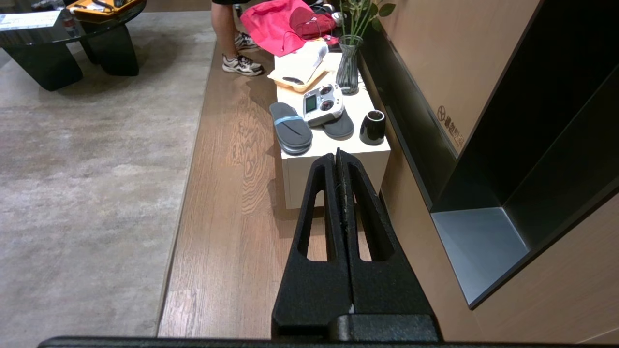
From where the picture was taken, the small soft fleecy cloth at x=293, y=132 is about 1.08 meters away.
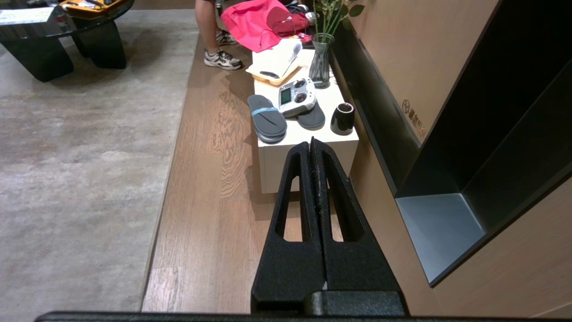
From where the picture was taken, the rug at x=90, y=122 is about 1.68 meters away.
